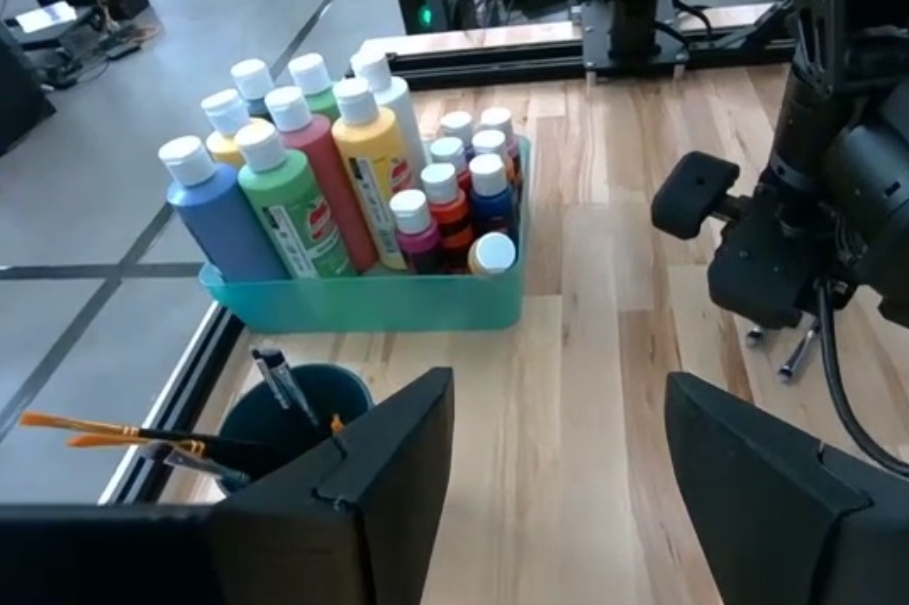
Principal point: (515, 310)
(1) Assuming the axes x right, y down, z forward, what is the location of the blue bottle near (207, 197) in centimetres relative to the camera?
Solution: (-20.7, -7.6, 36.9)
